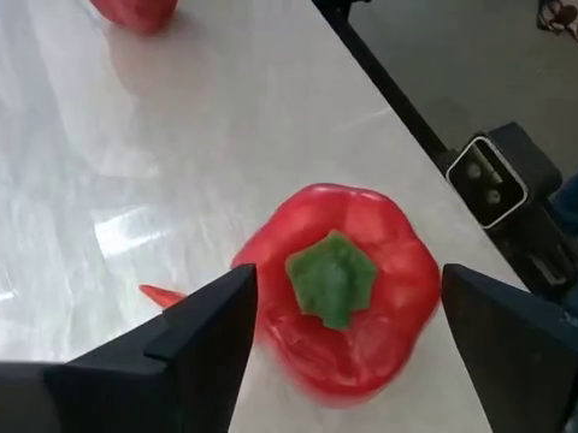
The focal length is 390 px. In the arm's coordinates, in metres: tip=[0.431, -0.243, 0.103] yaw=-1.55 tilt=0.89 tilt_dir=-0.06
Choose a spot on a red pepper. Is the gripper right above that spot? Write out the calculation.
Red pepper: at (338, 227)
Spot straight below the gripper: (342, 307)
Offset right in the picture ≈ -0.001 m
Offset up in the picture ≈ 0.027 m
Picture right, in the arm's axes = (cos(yaw), sin(yaw)) = (cos(-1.55), sin(-1.55)) = (0.021, -1.000)
Picture up, in the arm's axes = (-sin(yaw), cos(yaw)) = (1.000, 0.021)
Move = offset right × picture right + offset up × picture up = -0.001 × (0.021, -1.000) + 0.027 × (1.000, 0.021) = (0.027, 0.002) m
Target = tip + move = (0.431, -0.243) + (0.027, 0.002) = (0.458, -0.241) m
Length of the move = √(0.027² + 0.002²) = 0.027 m
Lined up (within 0.02 m)? 0.027 ≥ 0.02, so no
